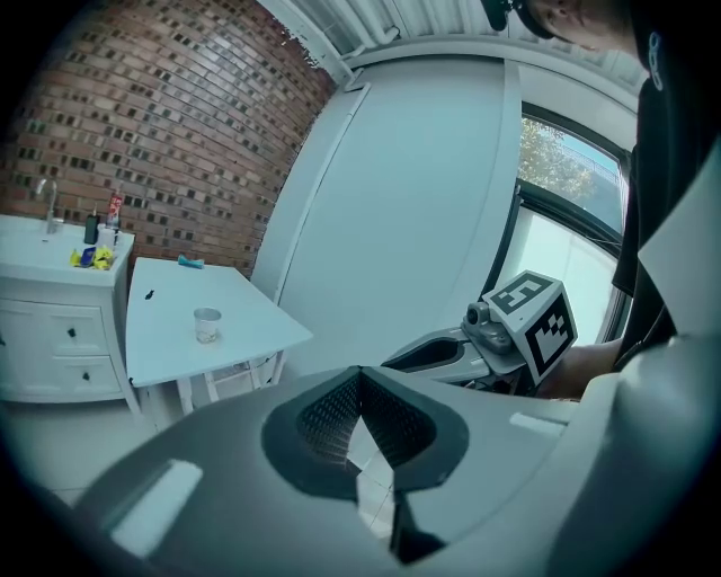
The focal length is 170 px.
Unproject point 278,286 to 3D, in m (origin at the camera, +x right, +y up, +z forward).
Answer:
(-0.533, -0.007, 1.031)

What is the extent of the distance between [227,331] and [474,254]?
36.12 inches

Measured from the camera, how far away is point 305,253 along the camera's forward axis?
0.971m

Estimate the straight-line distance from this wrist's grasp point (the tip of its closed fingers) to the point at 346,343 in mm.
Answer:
758

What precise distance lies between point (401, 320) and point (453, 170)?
718 mm

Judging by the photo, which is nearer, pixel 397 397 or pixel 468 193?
pixel 397 397

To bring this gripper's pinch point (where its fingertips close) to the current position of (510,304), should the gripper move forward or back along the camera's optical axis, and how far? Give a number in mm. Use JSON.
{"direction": "forward", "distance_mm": 22}

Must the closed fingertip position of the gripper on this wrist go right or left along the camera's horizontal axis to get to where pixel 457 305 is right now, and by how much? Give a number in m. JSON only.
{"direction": "right", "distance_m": 0.361}

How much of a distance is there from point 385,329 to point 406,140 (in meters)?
0.978

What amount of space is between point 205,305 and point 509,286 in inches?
32.22

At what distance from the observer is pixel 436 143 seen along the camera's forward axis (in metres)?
0.658

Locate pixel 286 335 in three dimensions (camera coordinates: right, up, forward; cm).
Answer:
(-28.4, -18.7, 59.9)

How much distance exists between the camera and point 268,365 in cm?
66.3

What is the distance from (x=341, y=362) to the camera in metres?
0.833

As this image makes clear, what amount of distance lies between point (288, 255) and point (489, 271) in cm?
105.2

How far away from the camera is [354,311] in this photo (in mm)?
814

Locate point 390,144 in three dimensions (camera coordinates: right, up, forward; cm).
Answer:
(15.5, 76.9, 76.5)

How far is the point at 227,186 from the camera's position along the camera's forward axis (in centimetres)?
81.7

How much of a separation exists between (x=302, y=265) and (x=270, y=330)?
494 mm

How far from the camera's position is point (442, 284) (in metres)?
0.646

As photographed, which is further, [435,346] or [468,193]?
[468,193]

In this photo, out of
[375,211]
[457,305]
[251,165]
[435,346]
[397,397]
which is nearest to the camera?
[397,397]

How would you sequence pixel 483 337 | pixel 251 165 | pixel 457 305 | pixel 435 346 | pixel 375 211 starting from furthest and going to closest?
pixel 251 165, pixel 375 211, pixel 457 305, pixel 435 346, pixel 483 337

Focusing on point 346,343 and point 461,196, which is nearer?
point 461,196

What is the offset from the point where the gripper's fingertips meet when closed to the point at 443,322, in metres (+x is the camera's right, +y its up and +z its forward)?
(0.310, -0.092, 0.510)

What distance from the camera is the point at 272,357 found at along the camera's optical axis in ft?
2.276

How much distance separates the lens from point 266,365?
66.0 cm
